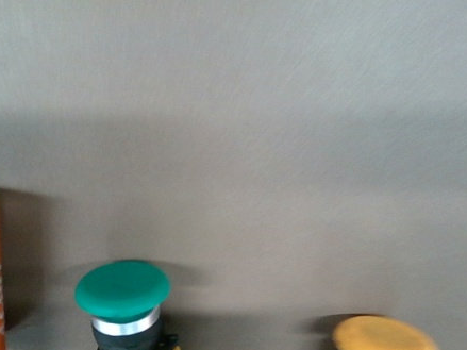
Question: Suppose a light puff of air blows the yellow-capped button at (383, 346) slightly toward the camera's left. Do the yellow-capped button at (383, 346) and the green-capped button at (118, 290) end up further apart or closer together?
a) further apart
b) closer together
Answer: b)

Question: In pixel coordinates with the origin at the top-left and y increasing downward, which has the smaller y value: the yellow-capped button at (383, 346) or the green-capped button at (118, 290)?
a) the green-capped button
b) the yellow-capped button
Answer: a)

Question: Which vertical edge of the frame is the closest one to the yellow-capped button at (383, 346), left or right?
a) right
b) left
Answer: a)

